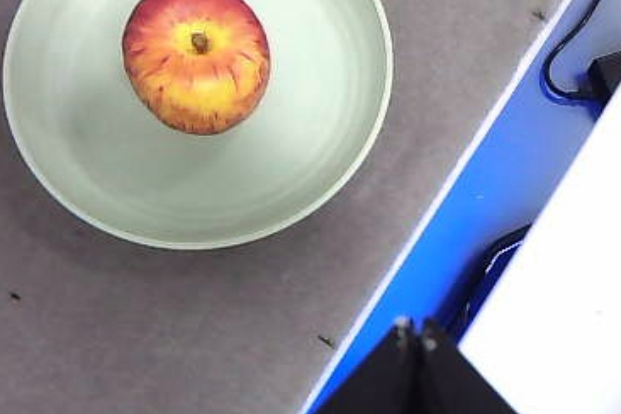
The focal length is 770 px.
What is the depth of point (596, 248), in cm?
41.5
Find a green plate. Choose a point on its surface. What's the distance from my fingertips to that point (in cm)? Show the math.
Where the fingertips would meet: at (414, 345), depth ≈ 13.3 cm
Green plate: at (162, 187), depth ≈ 41.2 cm
Ahead = object depth - fingertip depth = 41.2 - 13.3 = 27.9 cm
Right of the fingertips ≈ -13.5 cm
Down from the fingertips ≈ -2.8 cm
Distance = sqrt(ahead^2 + right^2 + down^2) = sqrt(27.9^2 + (-13.5)^2 + (-2.8)^2) = 31.1 cm
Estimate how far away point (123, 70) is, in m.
0.423
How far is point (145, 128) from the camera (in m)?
0.419
